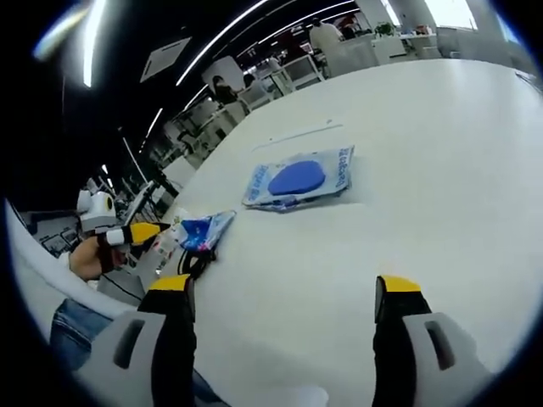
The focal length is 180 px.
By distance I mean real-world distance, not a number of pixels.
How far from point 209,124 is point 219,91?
1.47 m

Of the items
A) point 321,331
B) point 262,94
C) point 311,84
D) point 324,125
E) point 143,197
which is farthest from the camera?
point 262,94

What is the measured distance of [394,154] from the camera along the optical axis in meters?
0.24

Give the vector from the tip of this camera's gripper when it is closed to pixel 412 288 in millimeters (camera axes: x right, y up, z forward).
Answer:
(65, 3, -55)

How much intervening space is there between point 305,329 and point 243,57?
13.343 feet

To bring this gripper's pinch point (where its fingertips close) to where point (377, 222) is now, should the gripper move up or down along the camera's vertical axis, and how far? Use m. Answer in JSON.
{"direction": "up", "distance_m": 0.025}

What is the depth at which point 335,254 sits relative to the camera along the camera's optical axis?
0.20 meters

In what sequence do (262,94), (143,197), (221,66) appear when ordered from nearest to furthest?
1. (143,197)
2. (262,94)
3. (221,66)

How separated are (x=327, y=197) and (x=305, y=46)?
354.2 centimetres

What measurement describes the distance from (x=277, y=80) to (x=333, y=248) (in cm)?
371.6

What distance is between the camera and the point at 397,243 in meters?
0.16

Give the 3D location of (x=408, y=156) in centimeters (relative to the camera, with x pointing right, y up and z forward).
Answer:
(19.9, 6.5, 22.3)

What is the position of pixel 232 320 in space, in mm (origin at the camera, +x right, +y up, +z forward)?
(-67, -170, 199)

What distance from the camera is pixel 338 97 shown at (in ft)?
1.73

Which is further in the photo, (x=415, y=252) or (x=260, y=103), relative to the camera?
(x=260, y=103)

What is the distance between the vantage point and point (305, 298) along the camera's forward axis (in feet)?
0.58

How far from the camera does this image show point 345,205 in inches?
9.31

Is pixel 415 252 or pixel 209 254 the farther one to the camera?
pixel 209 254

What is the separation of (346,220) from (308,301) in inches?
4.43

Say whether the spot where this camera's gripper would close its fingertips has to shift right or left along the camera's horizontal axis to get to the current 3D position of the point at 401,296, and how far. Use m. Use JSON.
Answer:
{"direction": "right", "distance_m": 0.054}

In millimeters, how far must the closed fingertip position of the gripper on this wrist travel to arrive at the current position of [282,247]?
121

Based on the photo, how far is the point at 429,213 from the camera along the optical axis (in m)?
0.15

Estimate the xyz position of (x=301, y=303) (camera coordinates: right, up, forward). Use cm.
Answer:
(2.3, -11.9, 17.6)

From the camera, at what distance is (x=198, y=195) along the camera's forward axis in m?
0.58

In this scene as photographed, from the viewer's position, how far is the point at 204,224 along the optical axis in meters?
0.35

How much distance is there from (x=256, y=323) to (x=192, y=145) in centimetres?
518.8

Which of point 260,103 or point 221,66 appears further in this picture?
point 221,66
